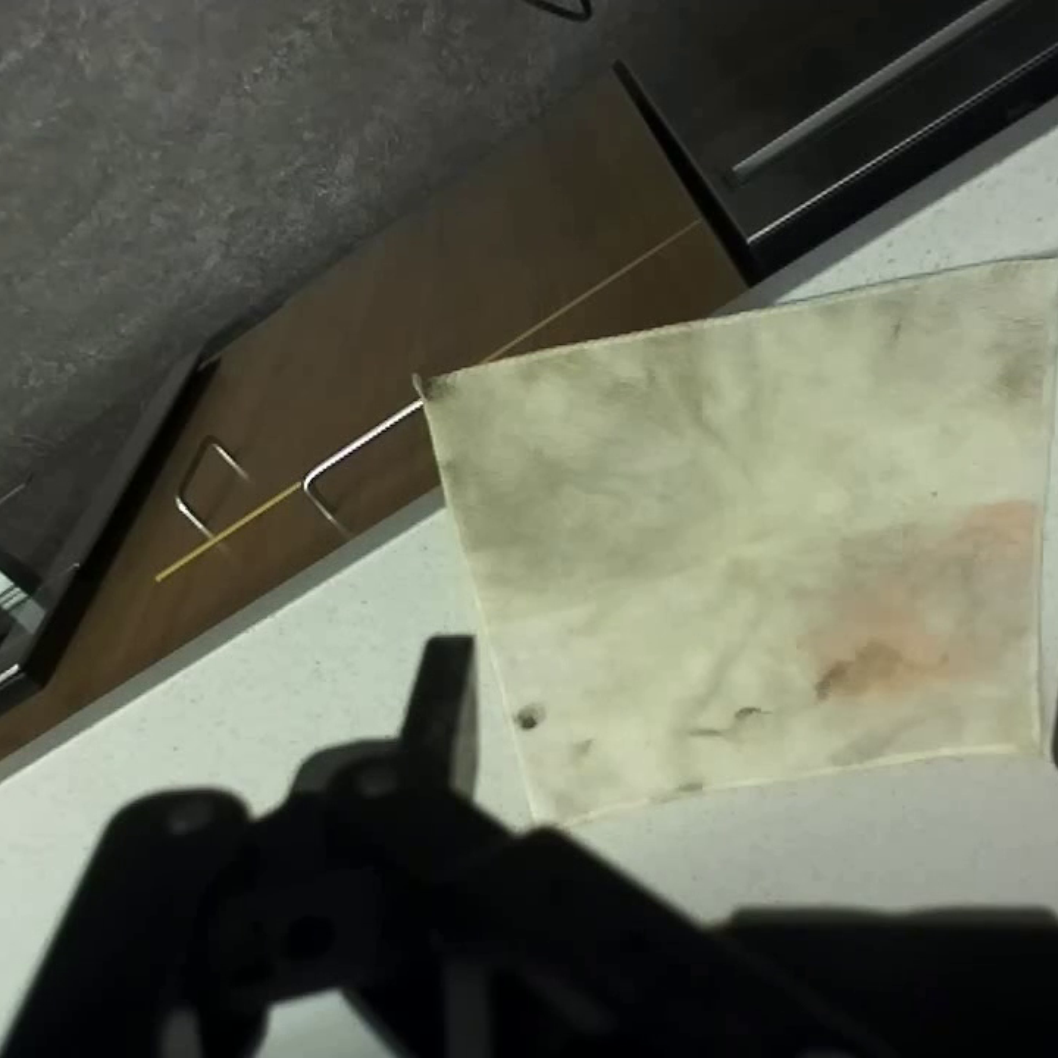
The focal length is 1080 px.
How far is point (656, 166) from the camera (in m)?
0.805
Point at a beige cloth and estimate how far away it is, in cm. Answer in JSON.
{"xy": [748, 482], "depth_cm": 52.7}
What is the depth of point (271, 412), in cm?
95.2
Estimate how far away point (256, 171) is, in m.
1.312
